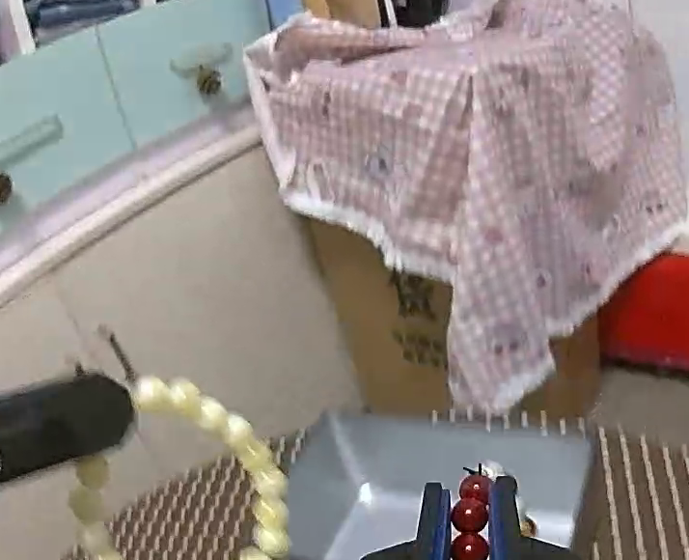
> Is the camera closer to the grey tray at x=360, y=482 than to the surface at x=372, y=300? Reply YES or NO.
YES
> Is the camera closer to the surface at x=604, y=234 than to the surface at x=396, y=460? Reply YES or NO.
NO
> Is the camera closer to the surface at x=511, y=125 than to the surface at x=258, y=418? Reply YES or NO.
YES
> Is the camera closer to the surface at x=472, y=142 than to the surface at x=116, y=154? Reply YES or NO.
YES
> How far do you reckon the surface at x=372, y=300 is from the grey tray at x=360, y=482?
around 84.7 cm
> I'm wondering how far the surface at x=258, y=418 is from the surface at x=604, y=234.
around 76.0 cm
